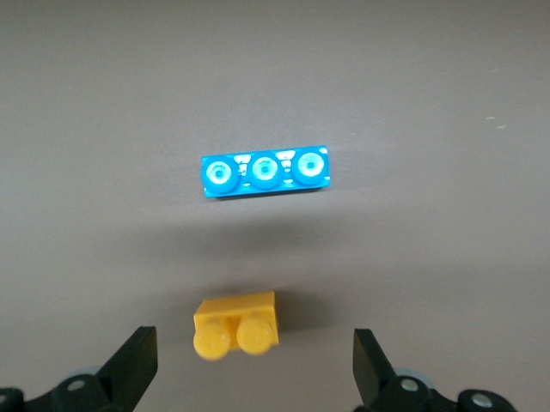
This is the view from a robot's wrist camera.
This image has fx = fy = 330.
Q1. From the viewpoint of this shot, is the spot at pixel <479, 33> under 10 centimeters away? True or false?
A1. false

Q2. From the viewpoint of this shot, is the spot at pixel <388, 380> under 5 centimeters away? True or false?
A2. false

Q3. From the viewpoint of this shot, is the spot at pixel <205, 124> under 59 centimeters away? True or false?
A3. true

Q4. From the viewpoint of this shot, is the spot at pixel <212, 304> under 40 centimeters away? True or false?
A4. true

